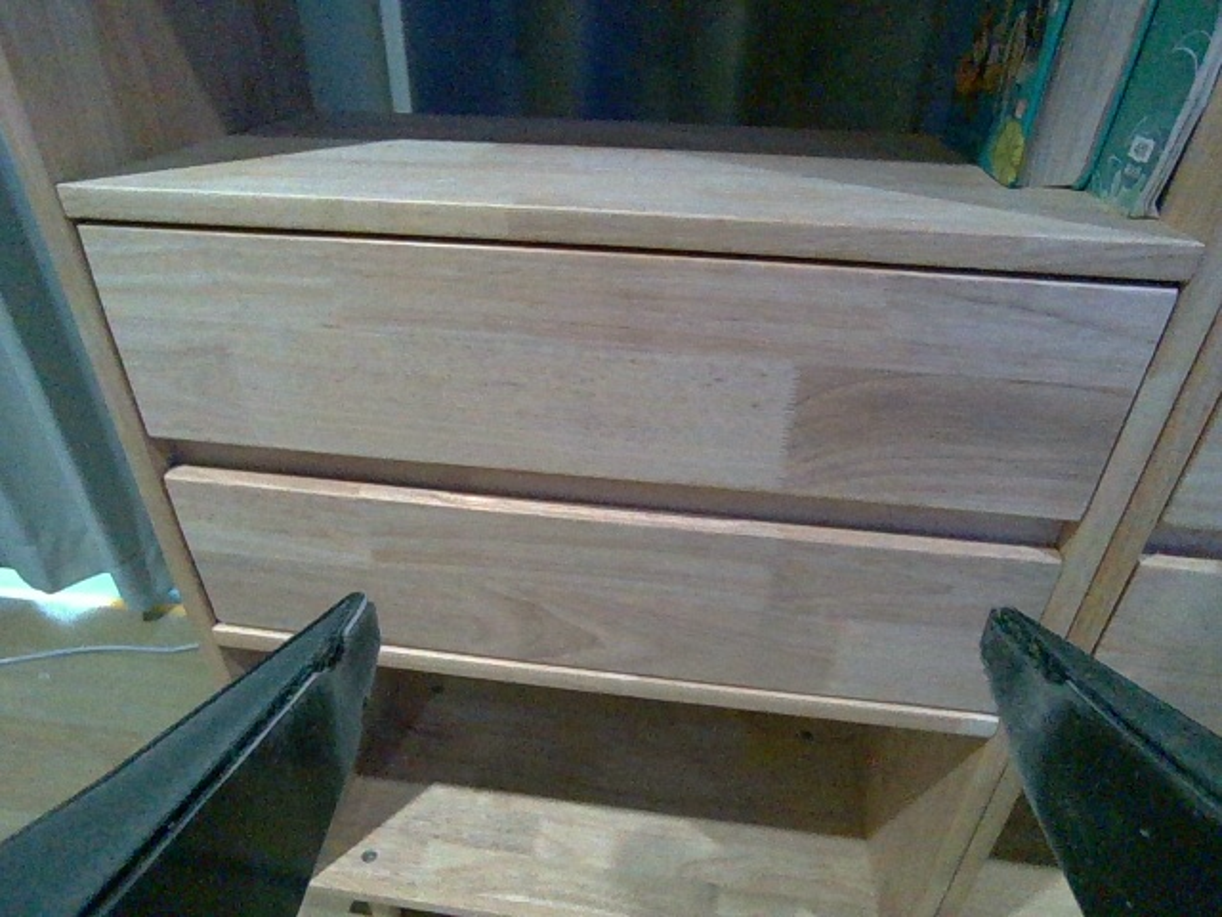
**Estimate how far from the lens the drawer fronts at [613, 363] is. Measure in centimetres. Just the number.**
39.8

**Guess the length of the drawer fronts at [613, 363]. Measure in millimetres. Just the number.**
549

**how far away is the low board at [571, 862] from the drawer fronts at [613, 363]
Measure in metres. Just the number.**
0.548

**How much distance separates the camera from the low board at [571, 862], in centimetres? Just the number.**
73.0

